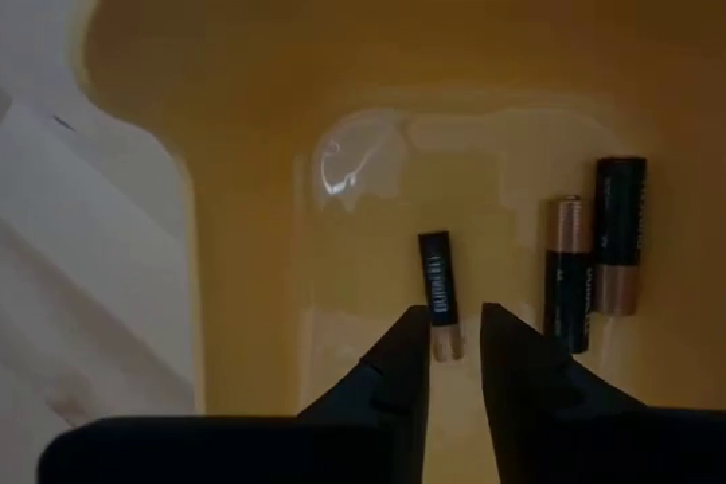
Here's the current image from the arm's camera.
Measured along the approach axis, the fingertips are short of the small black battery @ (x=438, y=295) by 3 cm.
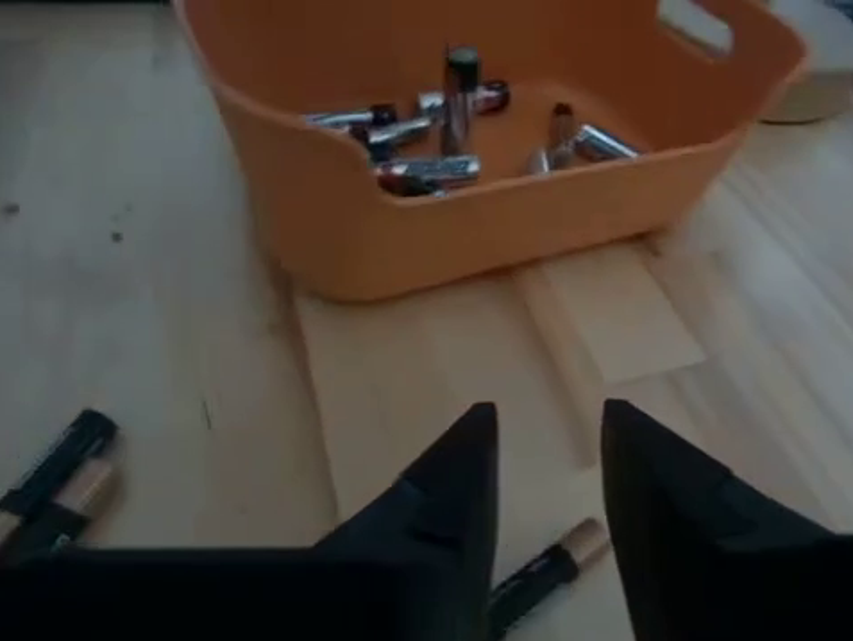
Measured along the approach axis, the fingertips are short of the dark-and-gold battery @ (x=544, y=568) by 2 cm.
